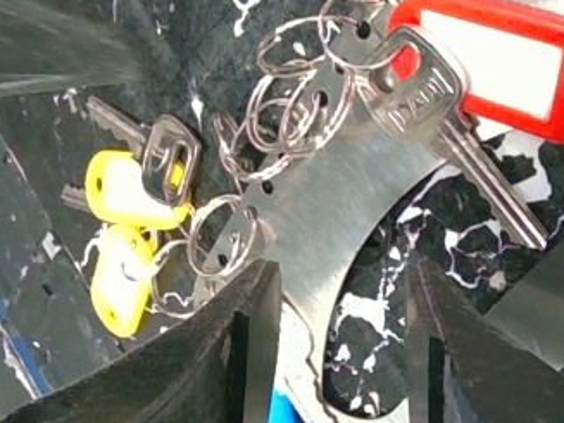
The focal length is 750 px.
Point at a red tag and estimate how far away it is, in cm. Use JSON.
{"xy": [540, 66], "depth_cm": 13.8}
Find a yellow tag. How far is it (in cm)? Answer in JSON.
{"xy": [119, 201], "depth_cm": 22.8}
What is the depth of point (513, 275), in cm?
16.0
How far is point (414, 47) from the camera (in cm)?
14.9
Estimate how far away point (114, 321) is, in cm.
25.6
